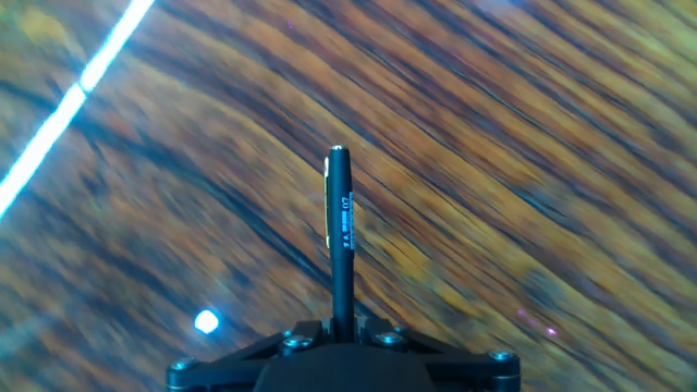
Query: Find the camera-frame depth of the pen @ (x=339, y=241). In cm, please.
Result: 15.6
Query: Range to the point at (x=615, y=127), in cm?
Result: 31.8
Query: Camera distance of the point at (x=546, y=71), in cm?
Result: 31.6
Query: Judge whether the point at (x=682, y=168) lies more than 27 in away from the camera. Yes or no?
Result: no
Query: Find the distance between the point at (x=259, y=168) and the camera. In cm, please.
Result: 33.9
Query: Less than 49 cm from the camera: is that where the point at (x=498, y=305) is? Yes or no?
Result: yes
